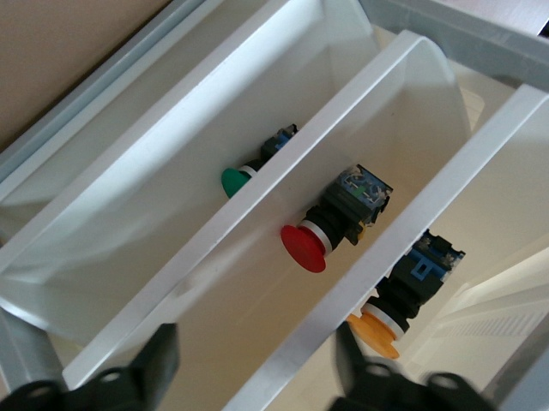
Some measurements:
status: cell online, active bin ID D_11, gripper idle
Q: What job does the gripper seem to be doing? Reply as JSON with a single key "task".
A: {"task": "picking or sorting push buttons in white bins"}
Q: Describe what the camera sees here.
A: A wrist or gripper camera looks down into white bins, with green, red and orange push-button switches in them and black gripper fingers at the bottom edge.
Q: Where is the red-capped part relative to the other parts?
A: It's in the compartment between the ones holding the green and orange parts.
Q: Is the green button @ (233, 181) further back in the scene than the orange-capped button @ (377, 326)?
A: yes
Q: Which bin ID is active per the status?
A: D_11
